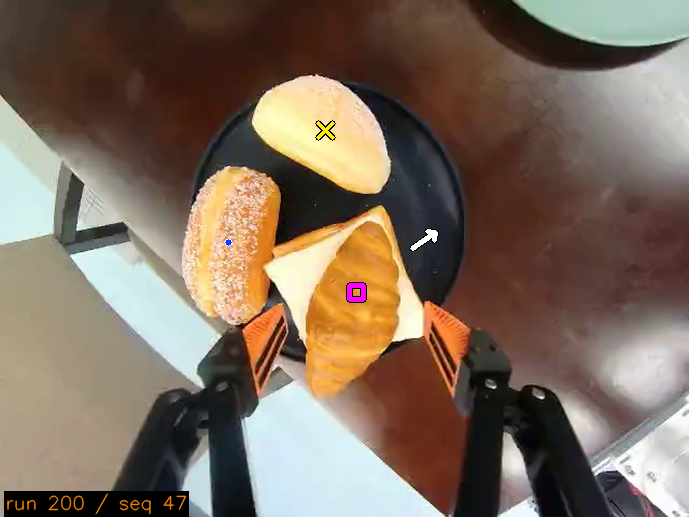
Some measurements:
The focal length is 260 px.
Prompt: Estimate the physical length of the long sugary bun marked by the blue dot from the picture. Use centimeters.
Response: 12.5 cm end to end.

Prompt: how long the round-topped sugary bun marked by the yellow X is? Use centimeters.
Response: Estimated 9.9 cm.

